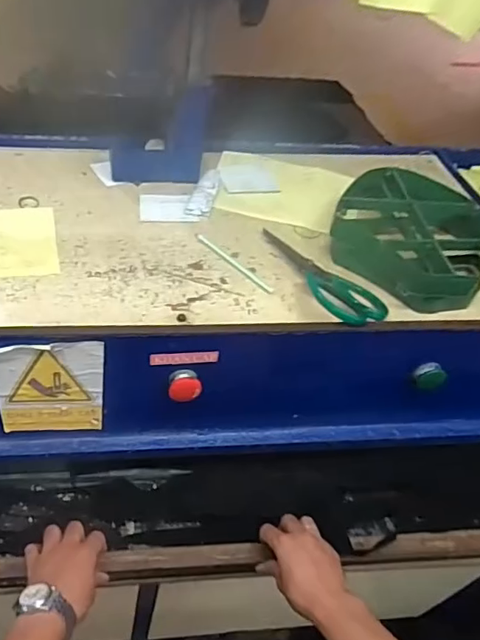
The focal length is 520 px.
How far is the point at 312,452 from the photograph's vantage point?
0.78 m

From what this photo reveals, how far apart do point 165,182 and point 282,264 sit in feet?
0.78

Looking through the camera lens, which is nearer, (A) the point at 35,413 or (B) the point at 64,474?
(A) the point at 35,413

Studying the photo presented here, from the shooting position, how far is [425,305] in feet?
2.31

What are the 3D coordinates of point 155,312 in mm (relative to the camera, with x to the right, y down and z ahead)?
(-103, -7, 614)

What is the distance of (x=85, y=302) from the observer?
60.1cm

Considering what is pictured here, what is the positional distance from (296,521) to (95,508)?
28.0 centimetres

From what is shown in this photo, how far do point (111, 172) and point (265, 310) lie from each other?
0.35 meters

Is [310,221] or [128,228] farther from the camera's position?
[310,221]

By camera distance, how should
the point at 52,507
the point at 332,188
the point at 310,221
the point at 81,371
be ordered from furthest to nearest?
the point at 332,188 > the point at 310,221 > the point at 52,507 > the point at 81,371

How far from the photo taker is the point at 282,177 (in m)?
0.90

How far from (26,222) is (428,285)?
0.53 m

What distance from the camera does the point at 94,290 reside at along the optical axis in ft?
2.04

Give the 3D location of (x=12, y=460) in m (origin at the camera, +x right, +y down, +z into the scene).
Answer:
(-0.315, 0.194, 0.660)

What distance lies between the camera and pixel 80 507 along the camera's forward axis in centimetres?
69.3

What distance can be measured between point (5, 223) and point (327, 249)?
0.45 meters

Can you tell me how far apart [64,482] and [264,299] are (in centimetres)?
38.0

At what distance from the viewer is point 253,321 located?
641 millimetres

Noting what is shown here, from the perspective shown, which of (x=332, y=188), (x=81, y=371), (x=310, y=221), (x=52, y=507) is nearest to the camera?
(x=81, y=371)

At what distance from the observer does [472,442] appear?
0.83m

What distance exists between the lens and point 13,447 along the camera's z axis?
2.091 ft

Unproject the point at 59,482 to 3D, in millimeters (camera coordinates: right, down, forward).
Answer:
(-261, 235, 696)
